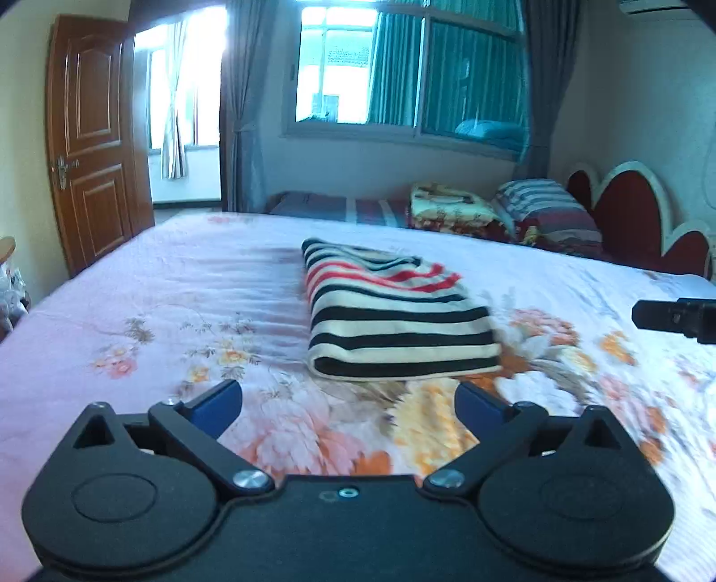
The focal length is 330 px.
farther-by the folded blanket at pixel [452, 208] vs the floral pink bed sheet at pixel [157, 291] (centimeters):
105.3
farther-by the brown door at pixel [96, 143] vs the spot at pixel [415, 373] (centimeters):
113.1
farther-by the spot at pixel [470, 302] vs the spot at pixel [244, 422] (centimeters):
11.1
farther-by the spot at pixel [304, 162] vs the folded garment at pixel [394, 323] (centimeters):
160.0
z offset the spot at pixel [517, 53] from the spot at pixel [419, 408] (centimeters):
123.0
